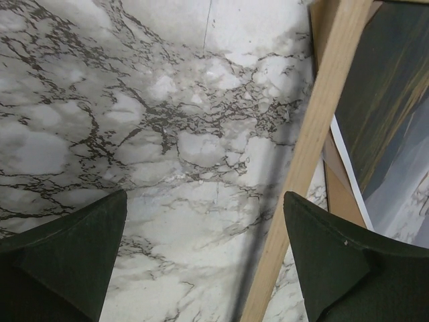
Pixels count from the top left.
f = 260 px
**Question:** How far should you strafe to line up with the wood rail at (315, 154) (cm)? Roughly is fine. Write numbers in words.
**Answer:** eight centimetres to the right

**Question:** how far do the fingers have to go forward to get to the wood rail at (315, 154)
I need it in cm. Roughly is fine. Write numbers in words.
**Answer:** five centimetres

